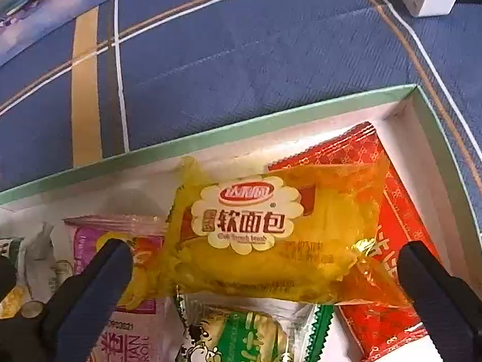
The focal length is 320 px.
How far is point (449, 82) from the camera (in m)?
0.18
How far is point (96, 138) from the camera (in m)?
0.20
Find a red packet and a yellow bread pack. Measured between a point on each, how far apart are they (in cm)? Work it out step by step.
Red packet: pixel (379, 329), depth ≈ 12.5 cm
Yellow bread pack: pixel (292, 233), depth ≈ 11.0 cm
Gap across the image ≈ 7.0 cm
Depth gap = 12.5 − 11.0 = 1.5 cm
Distance = √(gap across the image² + depth gap²) = √(7.0² + 1.5²) = 7.2 cm
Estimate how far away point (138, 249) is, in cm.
14.1
